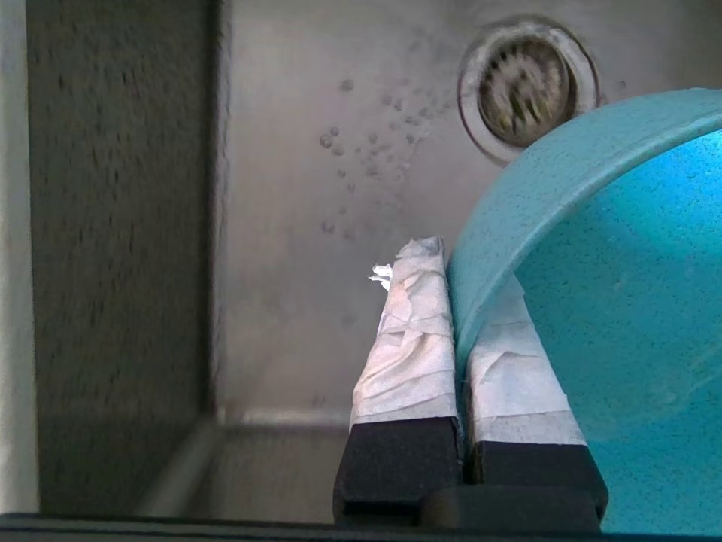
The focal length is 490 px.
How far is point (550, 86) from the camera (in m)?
0.392
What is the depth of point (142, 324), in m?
0.249
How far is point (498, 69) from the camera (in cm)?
38.4
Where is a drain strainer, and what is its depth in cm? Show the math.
Location: (529, 80)
Opposite edges: (462, 118), (579, 44)
Size in pixels = √((579 - 462)² + (118 - 44)²) = 138 px
True size ≈ 11.4 cm
Depth = focal length × true size / size in pixels = 490 × 11.4 / 138 = 40.5 cm
